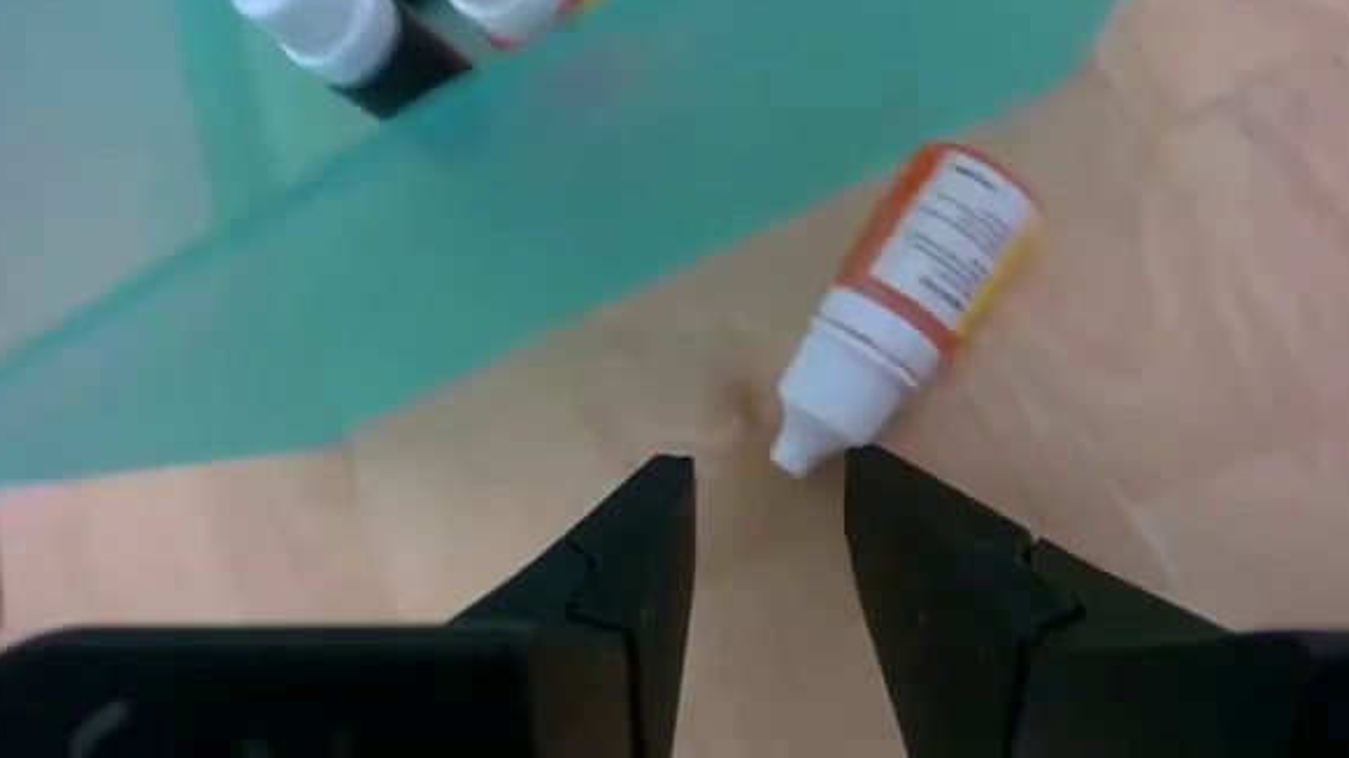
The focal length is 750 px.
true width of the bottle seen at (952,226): 1.8 centimetres.
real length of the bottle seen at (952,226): 5.1 centimetres.
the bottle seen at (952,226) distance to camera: 10.3 centimetres.
